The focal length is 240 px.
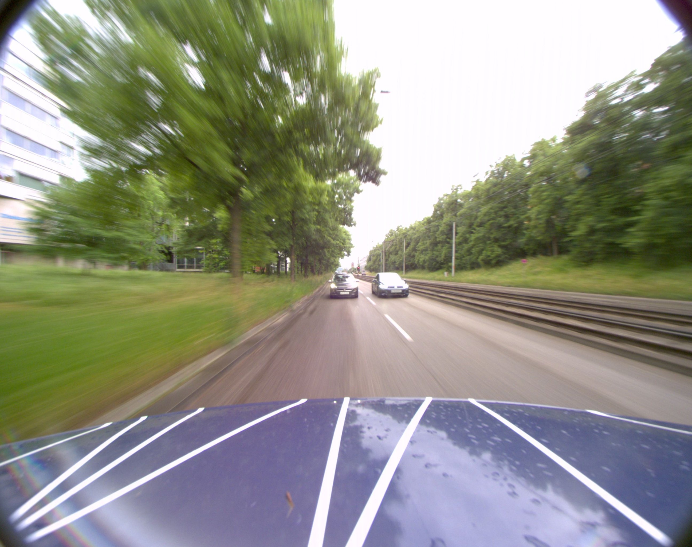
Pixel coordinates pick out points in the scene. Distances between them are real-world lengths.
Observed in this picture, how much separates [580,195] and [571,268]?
6653mm

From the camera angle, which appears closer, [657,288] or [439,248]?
[657,288]

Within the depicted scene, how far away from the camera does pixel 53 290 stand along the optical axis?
30.8ft

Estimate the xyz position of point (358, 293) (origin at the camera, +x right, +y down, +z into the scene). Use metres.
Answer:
(0.79, 1.24, 18.02)

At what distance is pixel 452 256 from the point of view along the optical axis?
154 feet

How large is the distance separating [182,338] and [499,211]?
40454mm

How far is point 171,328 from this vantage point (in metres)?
3.77

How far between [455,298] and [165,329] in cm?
1489

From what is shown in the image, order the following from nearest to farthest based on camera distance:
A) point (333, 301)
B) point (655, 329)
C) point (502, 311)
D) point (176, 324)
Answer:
point (176, 324) < point (655, 329) < point (502, 311) < point (333, 301)

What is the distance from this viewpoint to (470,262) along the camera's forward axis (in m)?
40.7

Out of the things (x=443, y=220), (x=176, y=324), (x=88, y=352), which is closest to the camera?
(x=88, y=352)

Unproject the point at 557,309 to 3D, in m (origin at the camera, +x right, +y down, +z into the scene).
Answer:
(9.13, 1.43, 10.58)

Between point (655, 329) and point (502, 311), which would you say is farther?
point (502, 311)

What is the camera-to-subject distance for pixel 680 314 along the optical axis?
8.85 m

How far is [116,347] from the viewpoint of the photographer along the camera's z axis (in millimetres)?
2936

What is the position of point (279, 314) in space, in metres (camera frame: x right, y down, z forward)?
(-2.21, 1.25, 7.98)

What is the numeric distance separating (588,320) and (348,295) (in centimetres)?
990

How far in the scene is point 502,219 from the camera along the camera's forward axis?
33.9 meters

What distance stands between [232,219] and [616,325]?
482 inches

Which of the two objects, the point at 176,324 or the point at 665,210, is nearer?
the point at 176,324

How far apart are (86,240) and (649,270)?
3591cm

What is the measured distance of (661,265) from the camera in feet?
56.5

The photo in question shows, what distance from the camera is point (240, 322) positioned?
4.92 meters
